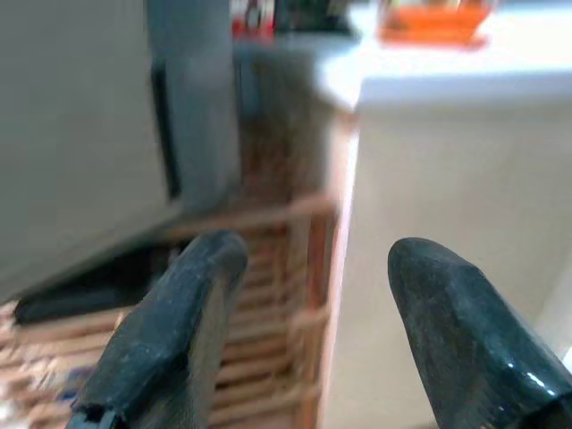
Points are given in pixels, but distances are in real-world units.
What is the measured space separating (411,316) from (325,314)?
1.628ft

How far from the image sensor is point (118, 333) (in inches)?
2.44

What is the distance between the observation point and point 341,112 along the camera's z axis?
0.387 meters

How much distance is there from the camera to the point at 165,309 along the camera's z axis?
0.064 m

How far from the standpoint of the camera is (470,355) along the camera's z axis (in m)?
0.061

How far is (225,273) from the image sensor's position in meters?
0.079

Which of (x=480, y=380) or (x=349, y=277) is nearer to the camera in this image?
(x=480, y=380)

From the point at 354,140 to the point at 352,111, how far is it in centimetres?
3.3

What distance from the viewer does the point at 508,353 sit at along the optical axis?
0.183 feet

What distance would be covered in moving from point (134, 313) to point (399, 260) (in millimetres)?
64

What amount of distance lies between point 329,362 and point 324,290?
0.169 metres

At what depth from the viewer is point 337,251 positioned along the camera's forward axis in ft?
1.577

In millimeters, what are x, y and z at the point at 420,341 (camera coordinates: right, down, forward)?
(30, 28, 81)

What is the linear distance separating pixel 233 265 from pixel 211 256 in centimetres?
1.1

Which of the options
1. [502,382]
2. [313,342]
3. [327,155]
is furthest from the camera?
[313,342]

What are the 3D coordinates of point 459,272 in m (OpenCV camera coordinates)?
(0.034, 0.011, 0.071)

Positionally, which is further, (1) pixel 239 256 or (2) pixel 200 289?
(1) pixel 239 256

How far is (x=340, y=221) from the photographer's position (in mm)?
455

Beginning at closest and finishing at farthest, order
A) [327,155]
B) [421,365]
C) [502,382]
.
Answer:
[502,382], [421,365], [327,155]

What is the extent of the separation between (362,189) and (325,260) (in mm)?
137

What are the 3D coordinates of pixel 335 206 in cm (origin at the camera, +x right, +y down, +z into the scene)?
(5.9, -1.3, 45.5)

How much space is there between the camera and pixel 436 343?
0.073 metres

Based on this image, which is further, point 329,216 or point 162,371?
point 329,216
